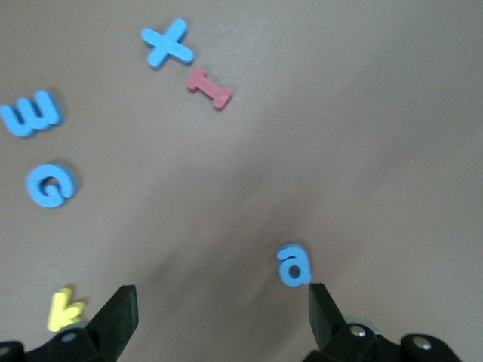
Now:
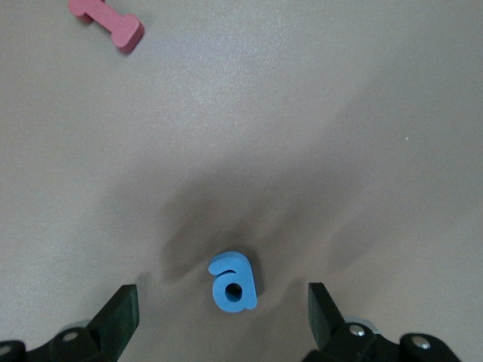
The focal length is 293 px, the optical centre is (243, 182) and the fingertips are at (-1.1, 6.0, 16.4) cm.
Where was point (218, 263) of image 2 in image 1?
[283, 252]
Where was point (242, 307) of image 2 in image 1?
[300, 282]
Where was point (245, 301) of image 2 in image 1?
[302, 278]
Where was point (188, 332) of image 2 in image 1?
[258, 302]
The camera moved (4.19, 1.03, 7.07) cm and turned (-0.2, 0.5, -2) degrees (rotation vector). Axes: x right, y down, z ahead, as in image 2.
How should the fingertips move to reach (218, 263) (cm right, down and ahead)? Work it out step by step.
Same point in image 1: (283, 252)
Lens distortion: small
Corrected for the turn = (283, 252) rotated by (0.2, -0.5, 2) degrees = (278, 252)
Disparity in x = 278 - 218 = 60 px
Pixels from centre = 278 - 243 = 35 px
Depth = (focal length · move right - pixels from centre · move ahead) / disparity = (293 · 4.19 - 35 · 7.07) / 60 = (1227.67 - 247.45) / 60 = 980.22 / 60 = 16.3 cm
Right of the camera = (x - centre x) · depth / focal length = (218 - 243) · 16.3 / 293 = -1.4 cm
Down from the camera = (y - centre y) · depth / focal length = (263 - 182) · 16.3 / 293 = 4.5 cm
Offset = (right, down, depth) - fingertips = (-1.4, 4.5, 16.3) - (-1.1, 6.0, 16.4) = (-0.3, -1.5, -0.1) cm
Would the fingertips close on that exact spot? maybe
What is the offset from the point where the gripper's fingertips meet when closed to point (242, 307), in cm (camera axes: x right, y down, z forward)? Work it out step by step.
Same point in image 1: (300, 282)
Lens distortion: small
Corrected for the turn = (300, 282) rotated by (0.2, -0.5, 2) degrees = (294, 283)
Disparity in x = 294 - 242 = 52 px
Pixels from centre = 294 - 243 = 51 px
Depth = (focal length · move right - pixels from centre · move ahead) / disparity = (293 · 4.19 - 51 · 7.07) / 52 = (1227.67 - 360.57) / 52 = 867.1 / 52 = 16.7 cm
Right of the camera = (x - centre x) · depth / focal length = (242 - 243) · 16.7 / 293 = -0.1 cm
Down from the camera = (y - centre y) · depth / focal length = (307 - 182) · 16.7 / 293 = 7.1 cm
Offset = (right, down, depth) - fingertips = (-0.1, 7.1, 16.7) - (-1.1, 6.0, 16.4) = (1.0, 1.1, 0.3) cm
Would the fingertips close on that exact spot? maybe
